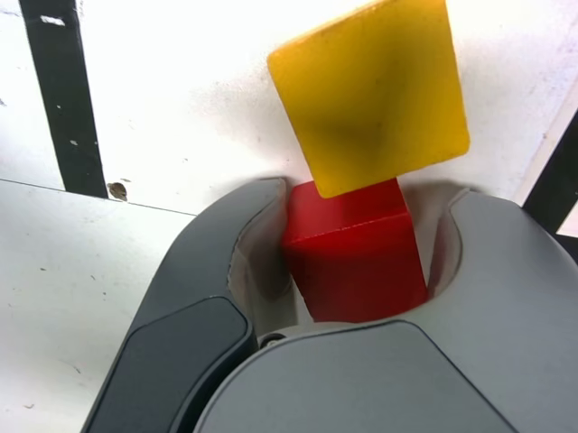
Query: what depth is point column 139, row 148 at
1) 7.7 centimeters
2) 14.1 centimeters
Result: 2
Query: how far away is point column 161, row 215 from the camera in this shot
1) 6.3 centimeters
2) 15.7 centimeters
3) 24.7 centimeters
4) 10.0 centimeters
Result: 2
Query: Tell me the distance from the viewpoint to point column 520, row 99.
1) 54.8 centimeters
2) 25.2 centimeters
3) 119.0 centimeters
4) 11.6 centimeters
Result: 4
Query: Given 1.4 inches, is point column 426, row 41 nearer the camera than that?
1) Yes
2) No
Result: 2
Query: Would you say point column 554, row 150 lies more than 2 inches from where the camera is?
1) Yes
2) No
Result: 1
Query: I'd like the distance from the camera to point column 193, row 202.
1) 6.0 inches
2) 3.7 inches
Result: 1
